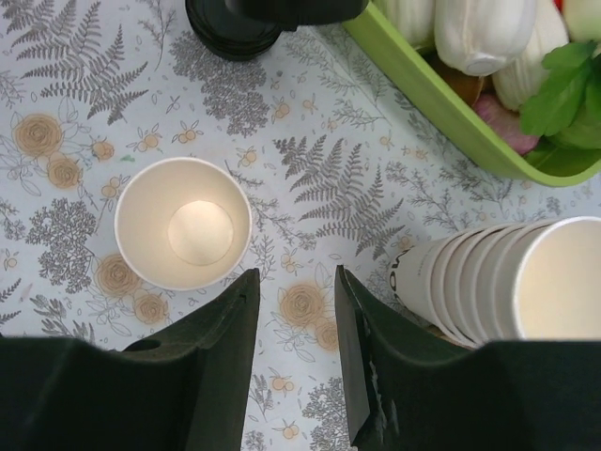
Which way should the green tray near [551, 164] be pushed to move it toward the nearest side edge of the photo, right or left? Answer in JSON.
=> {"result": "right"}
Scanning the image from right to left, would you reach the paper cup near [547, 287] before or after the gripper? Answer in JSON.
=> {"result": "before"}
Annotating this image, I draw a line starting at the paper cup near [547, 287] and ending at the gripper. Does it head right or left? Answer in JSON.
=> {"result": "left"}
